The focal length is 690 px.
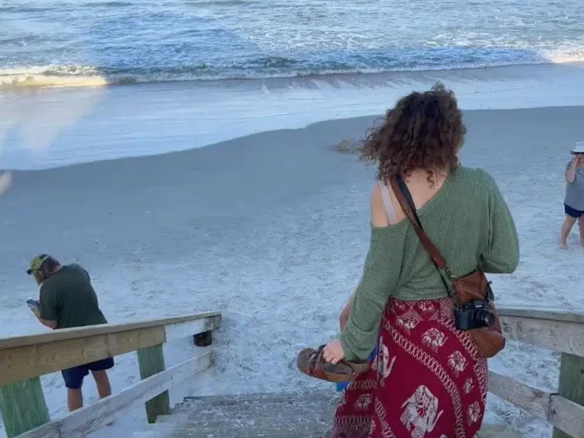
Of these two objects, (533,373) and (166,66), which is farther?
(166,66)

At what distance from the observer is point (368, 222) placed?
8.65 m

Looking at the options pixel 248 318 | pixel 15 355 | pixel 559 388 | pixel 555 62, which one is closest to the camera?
pixel 15 355

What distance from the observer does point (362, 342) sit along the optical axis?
90.7 inches

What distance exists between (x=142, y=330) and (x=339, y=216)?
17.6 feet

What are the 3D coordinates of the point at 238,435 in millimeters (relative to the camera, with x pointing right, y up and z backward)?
(-274, -1111, -3566)

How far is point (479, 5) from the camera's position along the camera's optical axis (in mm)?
24885

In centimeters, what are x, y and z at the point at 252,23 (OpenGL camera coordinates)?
(-128, 642, -2281)

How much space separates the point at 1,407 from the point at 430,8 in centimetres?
2433

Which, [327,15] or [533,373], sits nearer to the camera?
[533,373]

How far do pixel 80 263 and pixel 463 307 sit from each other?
6500 millimetres

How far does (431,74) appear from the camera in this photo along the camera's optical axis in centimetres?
1676

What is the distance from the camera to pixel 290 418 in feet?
12.9

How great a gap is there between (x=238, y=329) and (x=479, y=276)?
436 cm

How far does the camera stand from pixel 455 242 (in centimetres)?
221

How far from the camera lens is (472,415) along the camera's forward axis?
2.33 metres

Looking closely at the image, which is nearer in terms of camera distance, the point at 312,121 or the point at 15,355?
the point at 15,355

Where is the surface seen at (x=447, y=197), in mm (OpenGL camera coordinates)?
(495, 69, -2177)

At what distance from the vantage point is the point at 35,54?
19.2 meters

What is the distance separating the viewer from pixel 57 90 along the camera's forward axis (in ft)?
52.8

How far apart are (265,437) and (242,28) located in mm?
19958

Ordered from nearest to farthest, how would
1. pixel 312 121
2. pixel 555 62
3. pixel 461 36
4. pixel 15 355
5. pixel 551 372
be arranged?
1. pixel 15 355
2. pixel 551 372
3. pixel 312 121
4. pixel 555 62
5. pixel 461 36

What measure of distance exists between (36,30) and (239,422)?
21.0 m
